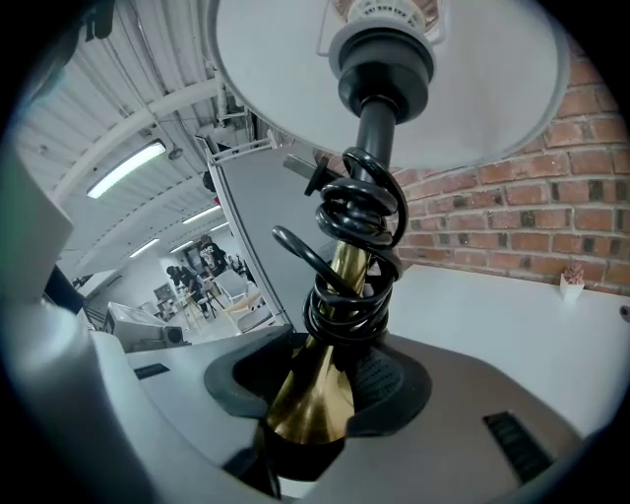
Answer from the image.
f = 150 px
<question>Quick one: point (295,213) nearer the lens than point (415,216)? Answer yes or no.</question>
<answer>no</answer>
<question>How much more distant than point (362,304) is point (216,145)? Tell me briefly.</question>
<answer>Something like 136.3 centimetres.</answer>
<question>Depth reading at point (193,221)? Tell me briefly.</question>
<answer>About 317.5 centimetres.</answer>
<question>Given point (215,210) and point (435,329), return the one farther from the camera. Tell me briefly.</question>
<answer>Point (215,210) is farther.</answer>
